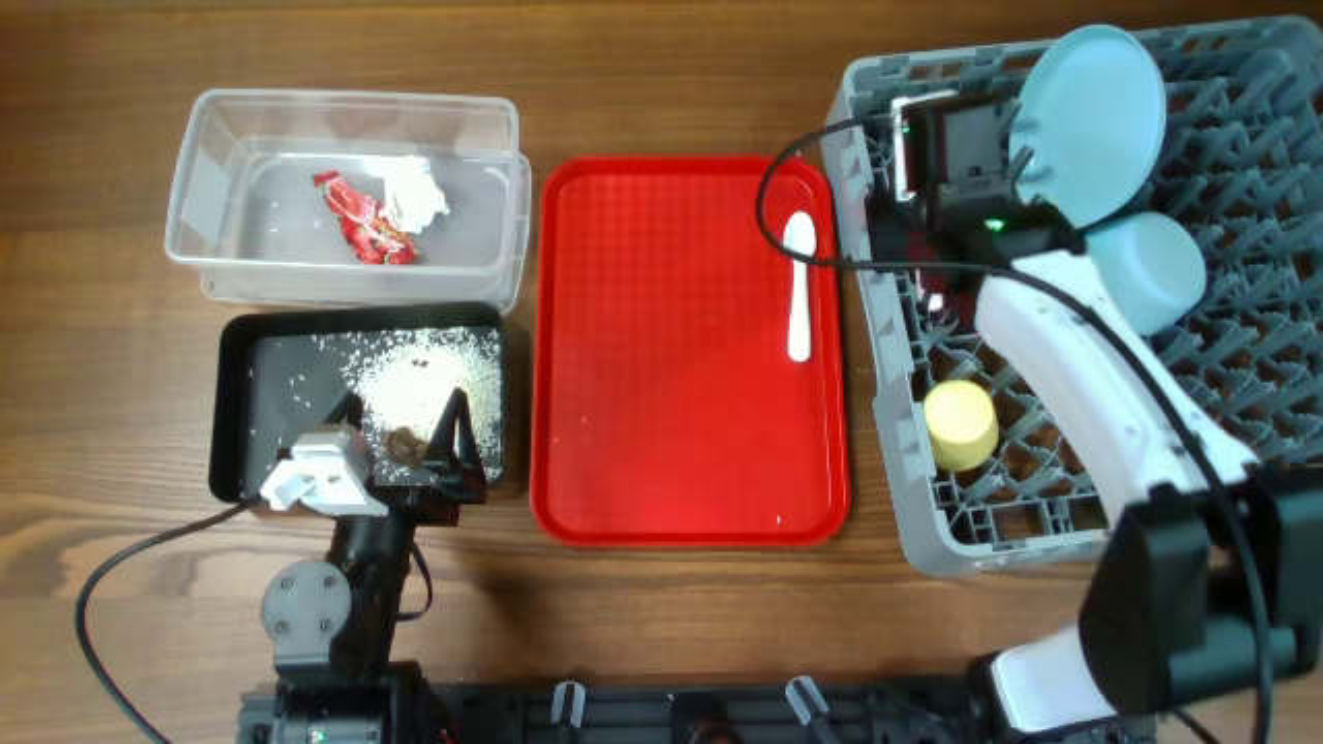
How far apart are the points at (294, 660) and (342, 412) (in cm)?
22.8
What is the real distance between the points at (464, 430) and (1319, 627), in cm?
54.9
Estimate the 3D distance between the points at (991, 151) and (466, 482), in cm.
43.2
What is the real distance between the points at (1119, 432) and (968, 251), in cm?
15.3
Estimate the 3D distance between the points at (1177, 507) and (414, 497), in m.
0.48
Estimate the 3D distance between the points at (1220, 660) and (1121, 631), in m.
0.04
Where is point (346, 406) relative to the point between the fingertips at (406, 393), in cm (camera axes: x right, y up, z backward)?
-4.9, -1.0, -0.4
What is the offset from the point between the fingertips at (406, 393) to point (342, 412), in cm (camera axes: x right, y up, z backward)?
-5.1, -1.5, 0.1
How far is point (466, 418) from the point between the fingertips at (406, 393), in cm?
5.7
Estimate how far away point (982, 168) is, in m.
0.62
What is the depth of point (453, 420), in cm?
71.1
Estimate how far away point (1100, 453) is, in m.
0.48
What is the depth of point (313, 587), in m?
0.59
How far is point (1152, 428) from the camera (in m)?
0.47
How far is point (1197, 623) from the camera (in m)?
0.43
